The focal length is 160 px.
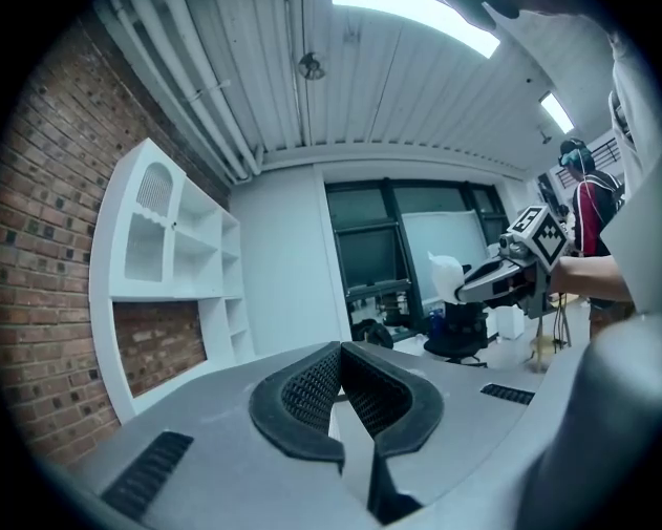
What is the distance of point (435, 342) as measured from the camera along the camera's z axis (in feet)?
4.32

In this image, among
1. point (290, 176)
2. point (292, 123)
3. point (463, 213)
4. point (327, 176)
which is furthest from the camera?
point (463, 213)

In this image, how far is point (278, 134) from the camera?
4.870 ft

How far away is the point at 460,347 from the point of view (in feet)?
3.46

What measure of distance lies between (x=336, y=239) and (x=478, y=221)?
103.31 inches

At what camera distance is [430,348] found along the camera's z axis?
1.23 metres

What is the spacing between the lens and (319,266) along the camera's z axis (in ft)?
5.26

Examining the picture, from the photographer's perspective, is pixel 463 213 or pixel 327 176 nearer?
pixel 327 176

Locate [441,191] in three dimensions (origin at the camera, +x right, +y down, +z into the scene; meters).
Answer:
(1.888, -1.273, 2.249)

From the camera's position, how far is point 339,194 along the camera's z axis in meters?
2.15

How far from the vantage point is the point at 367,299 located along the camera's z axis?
197.8cm

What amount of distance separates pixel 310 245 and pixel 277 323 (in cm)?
85.2

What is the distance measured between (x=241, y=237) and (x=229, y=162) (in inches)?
30.73

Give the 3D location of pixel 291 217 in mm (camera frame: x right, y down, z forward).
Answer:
(-434, -512, 1663)

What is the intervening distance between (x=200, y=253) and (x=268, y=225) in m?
0.80

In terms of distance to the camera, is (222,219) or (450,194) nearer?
(222,219)

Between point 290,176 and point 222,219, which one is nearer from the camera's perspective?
point 222,219

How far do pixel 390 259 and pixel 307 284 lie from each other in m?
1.18

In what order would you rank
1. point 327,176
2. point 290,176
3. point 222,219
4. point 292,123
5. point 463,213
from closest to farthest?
point 222,219 → point 292,123 → point 290,176 → point 327,176 → point 463,213

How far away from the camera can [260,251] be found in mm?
1569

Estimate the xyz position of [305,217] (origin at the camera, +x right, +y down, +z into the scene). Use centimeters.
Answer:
(-27.5, -51.3, 167.7)

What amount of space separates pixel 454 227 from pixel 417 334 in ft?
5.76

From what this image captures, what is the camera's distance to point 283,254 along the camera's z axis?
158.4cm
